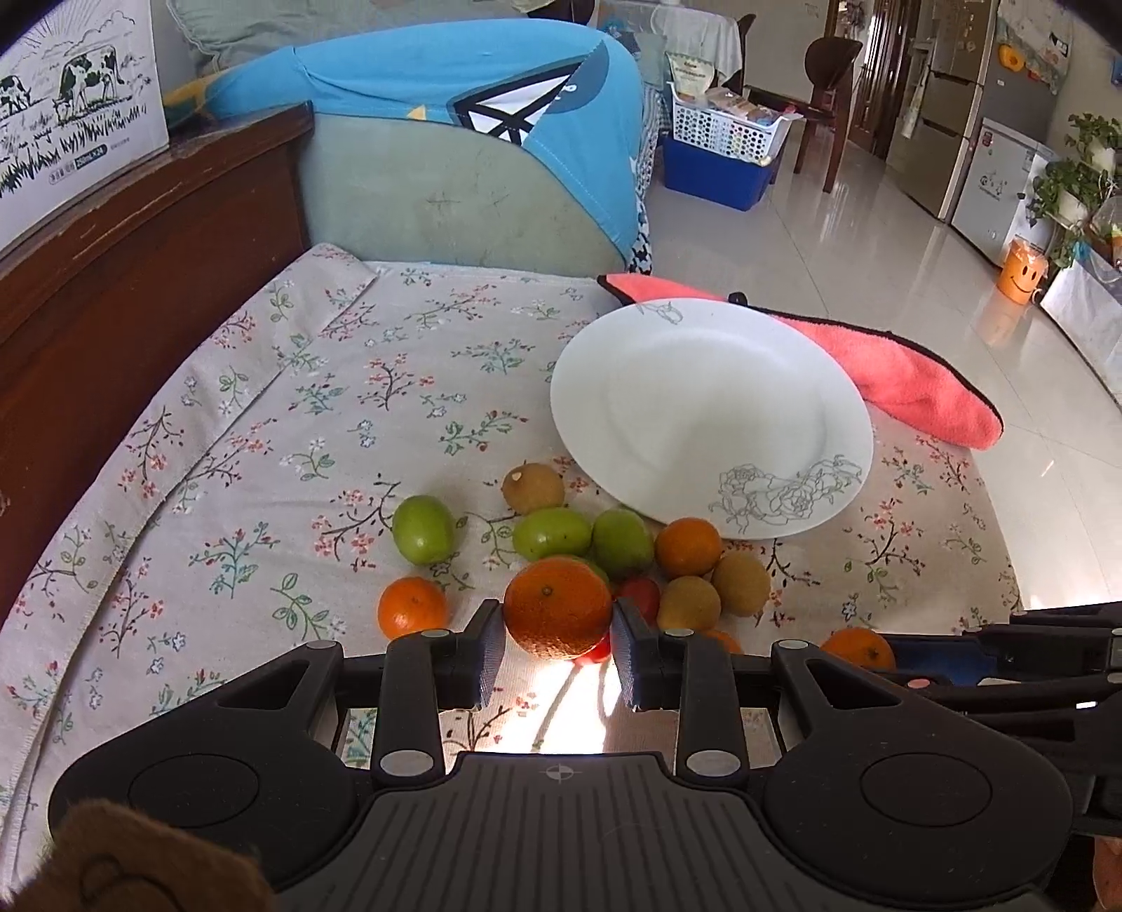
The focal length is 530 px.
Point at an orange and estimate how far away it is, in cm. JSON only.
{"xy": [555, 606], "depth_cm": 14.1}
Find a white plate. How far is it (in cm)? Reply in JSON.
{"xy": [691, 407], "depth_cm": 32.2}
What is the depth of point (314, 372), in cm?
34.8
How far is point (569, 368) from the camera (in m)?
0.327
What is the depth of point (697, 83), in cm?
129.3
